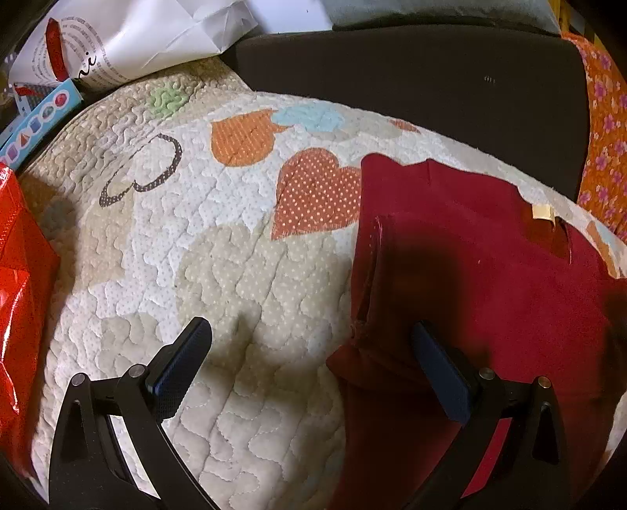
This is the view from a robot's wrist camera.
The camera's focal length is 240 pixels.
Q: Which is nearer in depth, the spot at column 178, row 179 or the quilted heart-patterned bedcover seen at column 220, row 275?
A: the quilted heart-patterned bedcover seen at column 220, row 275
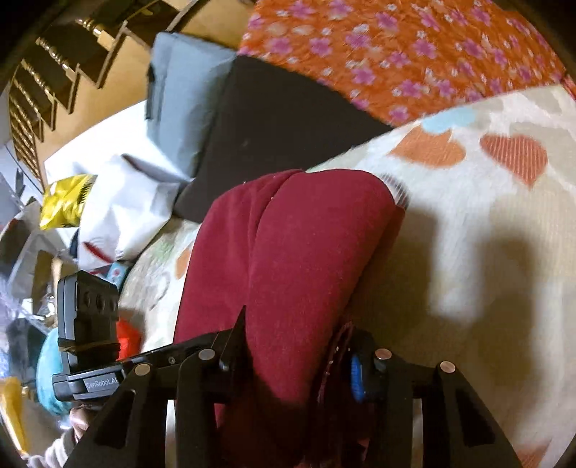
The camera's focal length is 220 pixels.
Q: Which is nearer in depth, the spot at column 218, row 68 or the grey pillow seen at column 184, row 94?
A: the spot at column 218, row 68
